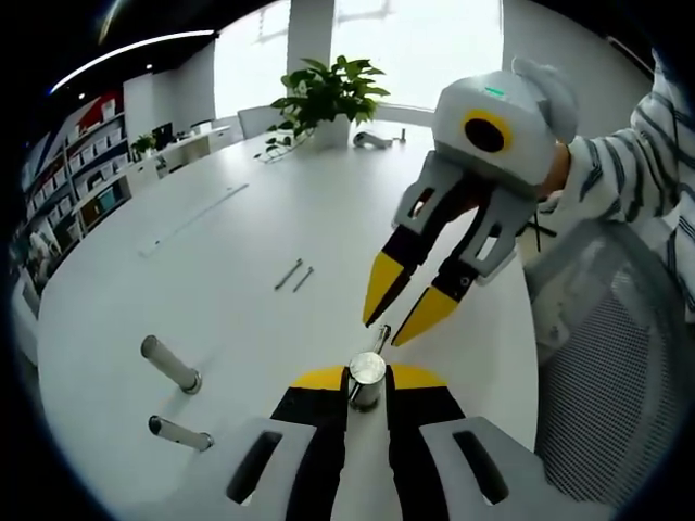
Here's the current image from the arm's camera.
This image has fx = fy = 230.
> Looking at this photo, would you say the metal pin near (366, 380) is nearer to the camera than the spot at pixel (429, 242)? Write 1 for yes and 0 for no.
1
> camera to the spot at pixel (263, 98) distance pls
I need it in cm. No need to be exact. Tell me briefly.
That's 242 centimetres.
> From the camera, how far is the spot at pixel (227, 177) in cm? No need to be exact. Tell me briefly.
The depth is 52 centimetres.
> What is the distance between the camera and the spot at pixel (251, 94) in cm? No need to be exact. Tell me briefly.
243 centimetres or so.
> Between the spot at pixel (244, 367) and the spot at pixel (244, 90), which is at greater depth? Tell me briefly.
Farther: the spot at pixel (244, 90)
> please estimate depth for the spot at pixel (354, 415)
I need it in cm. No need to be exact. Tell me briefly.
Roughly 14 centimetres.
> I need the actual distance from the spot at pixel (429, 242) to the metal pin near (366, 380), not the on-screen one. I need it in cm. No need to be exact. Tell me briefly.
I'd say 10 centimetres.
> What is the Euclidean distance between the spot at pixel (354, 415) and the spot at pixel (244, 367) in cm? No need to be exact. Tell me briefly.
It comes to 10 centimetres.
